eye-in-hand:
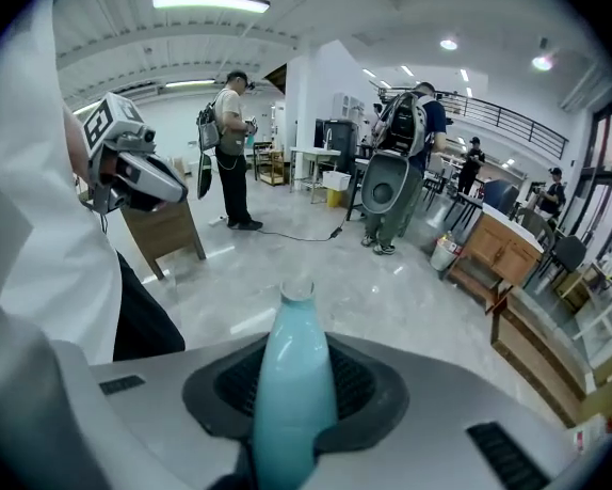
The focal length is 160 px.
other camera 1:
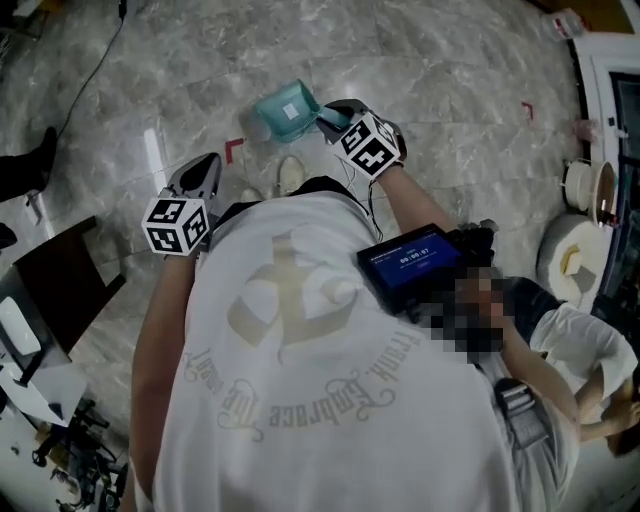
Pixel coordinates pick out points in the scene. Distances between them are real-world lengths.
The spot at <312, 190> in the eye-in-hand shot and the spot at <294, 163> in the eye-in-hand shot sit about 1.00 m from each other.
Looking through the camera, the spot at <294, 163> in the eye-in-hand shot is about 3.07 m away.
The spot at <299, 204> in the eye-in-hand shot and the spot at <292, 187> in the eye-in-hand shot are 0.87 m apart.
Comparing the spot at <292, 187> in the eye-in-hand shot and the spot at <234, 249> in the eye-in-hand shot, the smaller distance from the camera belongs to the spot at <234, 249> in the eye-in-hand shot.
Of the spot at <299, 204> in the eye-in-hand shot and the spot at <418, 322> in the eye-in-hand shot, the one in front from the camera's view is the spot at <418, 322> in the eye-in-hand shot.
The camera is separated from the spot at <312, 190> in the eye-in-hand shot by 2.52 m.
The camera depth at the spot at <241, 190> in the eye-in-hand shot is 1.59 m.
